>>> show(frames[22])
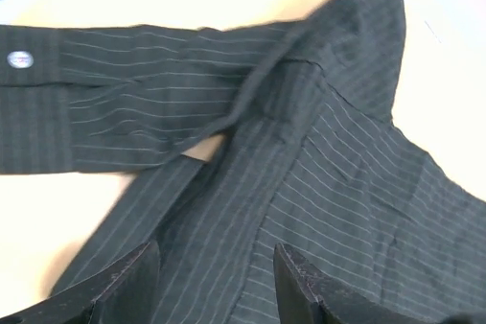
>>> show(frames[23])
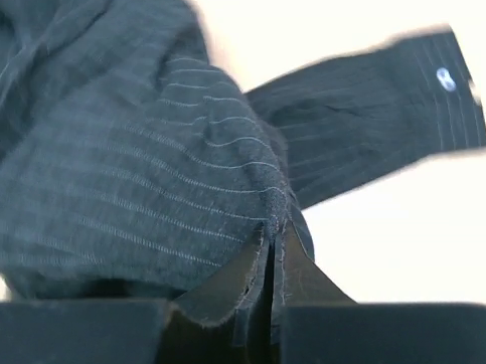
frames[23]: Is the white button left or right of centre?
Right
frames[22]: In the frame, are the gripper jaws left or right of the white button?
Right
